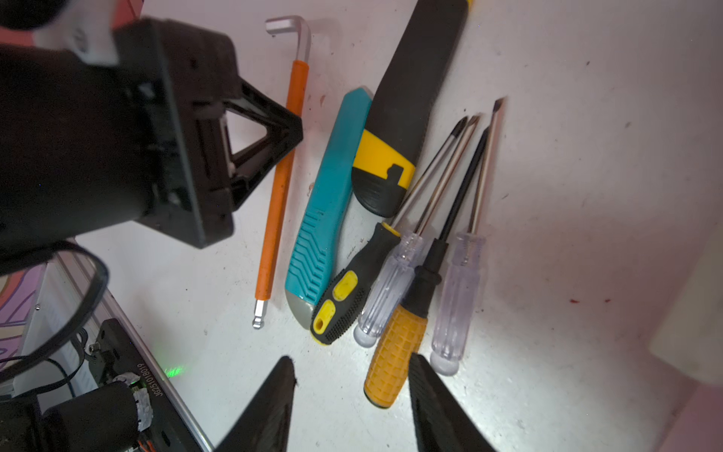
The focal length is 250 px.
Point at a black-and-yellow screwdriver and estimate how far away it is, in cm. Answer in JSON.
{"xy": [400, 341], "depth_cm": 14.3}
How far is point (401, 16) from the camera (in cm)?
17.1
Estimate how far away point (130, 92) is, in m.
0.08
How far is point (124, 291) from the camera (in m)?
0.30
